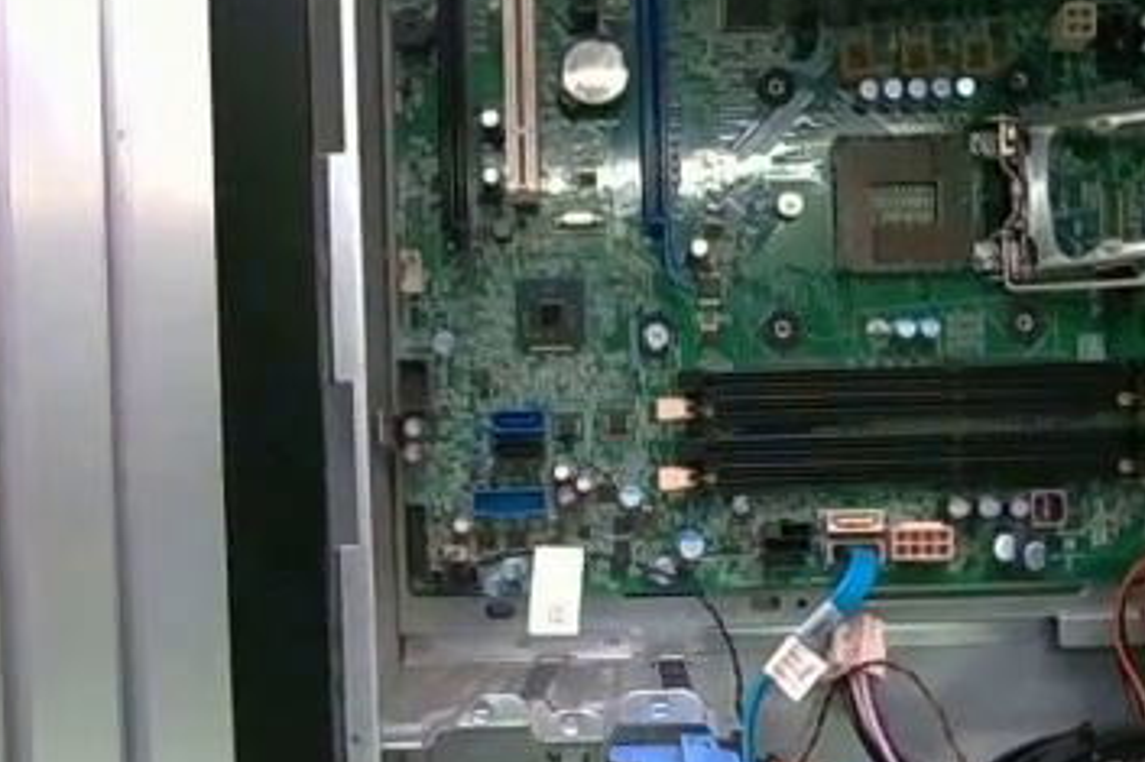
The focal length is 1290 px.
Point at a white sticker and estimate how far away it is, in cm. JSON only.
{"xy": [559, 565], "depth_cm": 34.4}
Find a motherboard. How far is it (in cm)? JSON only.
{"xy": [718, 342], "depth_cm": 39.8}
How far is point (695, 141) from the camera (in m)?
0.397
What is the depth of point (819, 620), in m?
0.350
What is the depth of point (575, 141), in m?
0.397
